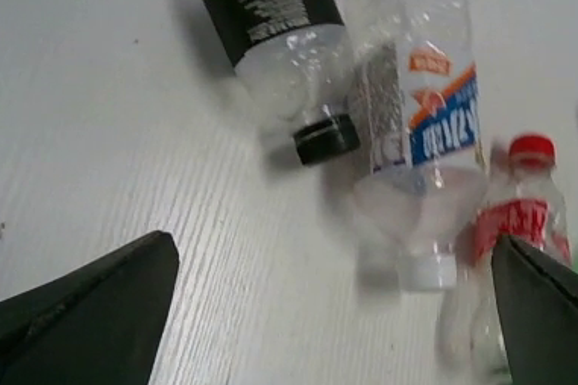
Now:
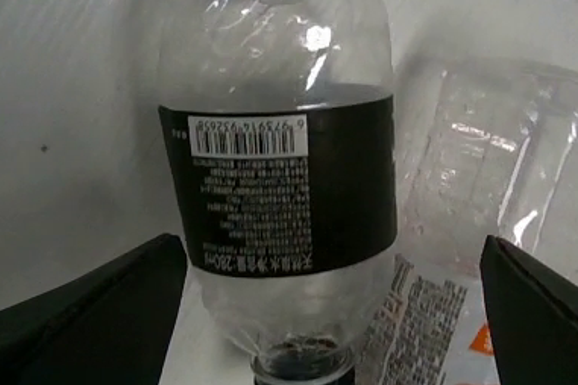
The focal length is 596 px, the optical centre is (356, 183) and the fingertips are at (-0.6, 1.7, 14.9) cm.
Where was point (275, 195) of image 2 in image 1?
out of view
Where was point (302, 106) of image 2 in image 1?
out of view
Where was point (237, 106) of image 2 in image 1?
out of view
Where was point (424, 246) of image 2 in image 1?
[366, 48]
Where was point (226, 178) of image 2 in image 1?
out of view
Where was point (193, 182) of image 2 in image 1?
[233, 3]
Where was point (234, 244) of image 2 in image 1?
[265, 20]
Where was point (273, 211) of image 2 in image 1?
out of view
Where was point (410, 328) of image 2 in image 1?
[374, 87]
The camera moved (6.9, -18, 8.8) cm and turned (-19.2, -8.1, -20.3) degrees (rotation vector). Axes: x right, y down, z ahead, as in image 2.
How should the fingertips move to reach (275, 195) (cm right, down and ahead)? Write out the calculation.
Same point in image 1: out of view, so can't triangulate
Depth: about 14.4 cm
Right of the camera = (x - centre x) * depth / focal length = (275 - 356) * 14.4 / 596 = -2.0 cm
Down from the camera = (y - centre y) * depth / focal length = (195 - 183) * 14.4 / 596 = 0.3 cm
From the fingertips = (right, down, depth) - fingertips = (-2.0, 0.3, 14.4) - (-0.6, 1.7, 14.9) = (-1.4, -1.4, -0.5) cm
Is that point where the fingertips would close? maybe
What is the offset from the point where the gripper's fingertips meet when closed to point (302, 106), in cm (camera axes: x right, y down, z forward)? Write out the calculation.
Same point in image 1: out of view, so can't triangulate
Depth: about 14.1 cm
Right of the camera = (x - centre x) * depth / focal length = (302 - 356) * 14.1 / 596 = -1.3 cm
Down from the camera = (y - centre y) * depth / focal length = (106 - 183) * 14.1 / 596 = -1.8 cm
From the fingertips = (right, down, depth) - fingertips = (-1.3, -1.8, 14.1) - (-0.6, 1.7, 14.9) = (-0.7, -3.5, -0.8) cm
Is that point where the fingertips would close? no
